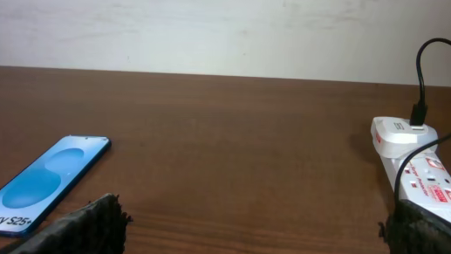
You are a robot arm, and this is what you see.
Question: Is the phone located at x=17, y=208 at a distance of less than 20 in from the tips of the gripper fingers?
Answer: yes

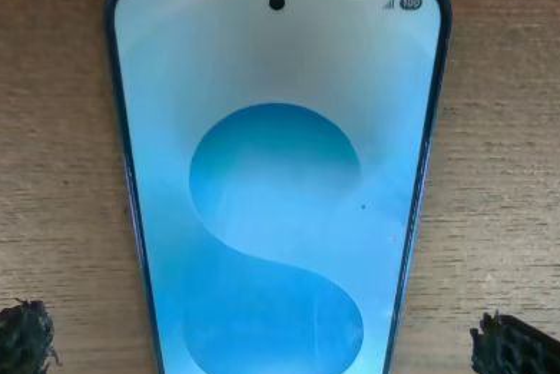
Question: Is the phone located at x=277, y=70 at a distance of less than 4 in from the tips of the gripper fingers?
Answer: yes

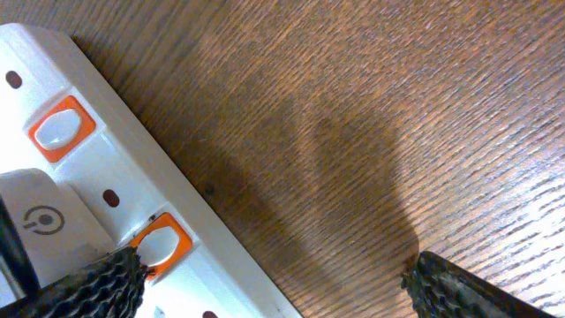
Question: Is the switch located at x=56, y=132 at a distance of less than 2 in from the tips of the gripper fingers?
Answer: no

